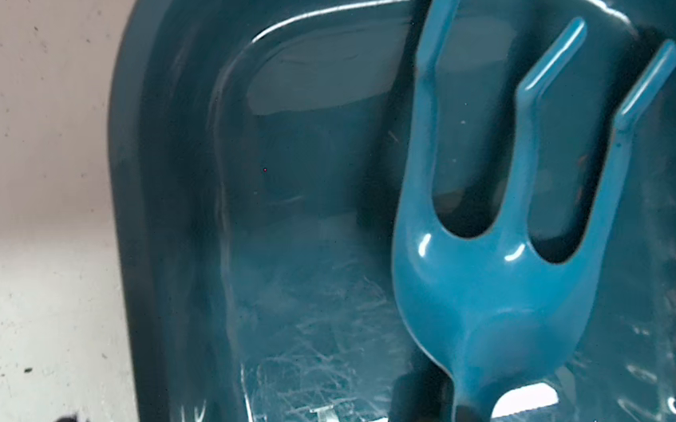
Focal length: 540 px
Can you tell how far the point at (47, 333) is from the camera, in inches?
5.8 inches
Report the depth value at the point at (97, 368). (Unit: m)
0.153 metres
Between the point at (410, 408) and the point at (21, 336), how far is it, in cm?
11.6 centimetres
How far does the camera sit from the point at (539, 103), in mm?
162 millimetres
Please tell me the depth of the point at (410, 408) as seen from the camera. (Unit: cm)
17.3 centimetres
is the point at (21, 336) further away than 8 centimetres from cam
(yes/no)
yes
